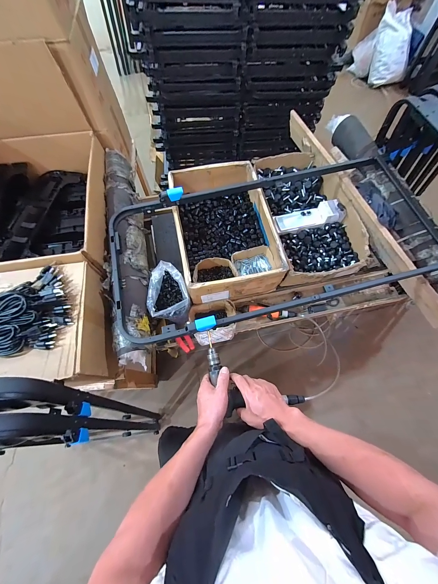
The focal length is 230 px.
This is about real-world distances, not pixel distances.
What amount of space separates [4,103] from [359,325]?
2104 millimetres

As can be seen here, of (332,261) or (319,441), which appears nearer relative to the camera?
(319,441)

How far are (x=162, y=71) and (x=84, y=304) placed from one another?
1360 millimetres

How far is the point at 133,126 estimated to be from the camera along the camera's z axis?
91.03 inches

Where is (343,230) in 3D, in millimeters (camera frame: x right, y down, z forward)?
(518, -257, 947)

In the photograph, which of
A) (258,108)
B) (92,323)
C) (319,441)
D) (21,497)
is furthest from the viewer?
(258,108)

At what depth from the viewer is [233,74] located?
1.219 m

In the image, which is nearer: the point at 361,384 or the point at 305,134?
the point at 305,134

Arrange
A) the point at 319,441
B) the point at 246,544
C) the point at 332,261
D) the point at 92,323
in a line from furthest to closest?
the point at 332,261
the point at 92,323
the point at 319,441
the point at 246,544

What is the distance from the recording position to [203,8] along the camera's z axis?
3.392ft

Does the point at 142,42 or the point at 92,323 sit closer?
the point at 92,323

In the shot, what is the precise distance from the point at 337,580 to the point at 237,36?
1719mm

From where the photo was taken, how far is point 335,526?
0.796ft

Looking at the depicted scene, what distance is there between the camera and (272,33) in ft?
4.606

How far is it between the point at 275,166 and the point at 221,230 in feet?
1.304

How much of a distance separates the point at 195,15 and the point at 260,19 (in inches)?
23.43

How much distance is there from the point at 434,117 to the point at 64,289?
1.296m

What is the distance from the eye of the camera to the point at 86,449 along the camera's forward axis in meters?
1.315

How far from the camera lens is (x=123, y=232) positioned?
803 millimetres

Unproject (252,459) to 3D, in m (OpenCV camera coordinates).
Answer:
(0.058, 0.294, 0.401)

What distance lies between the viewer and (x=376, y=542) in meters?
0.226

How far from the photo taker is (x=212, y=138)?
6.231 ft

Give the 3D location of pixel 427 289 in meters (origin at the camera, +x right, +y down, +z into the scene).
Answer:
(0.667, -0.006, 0.731)
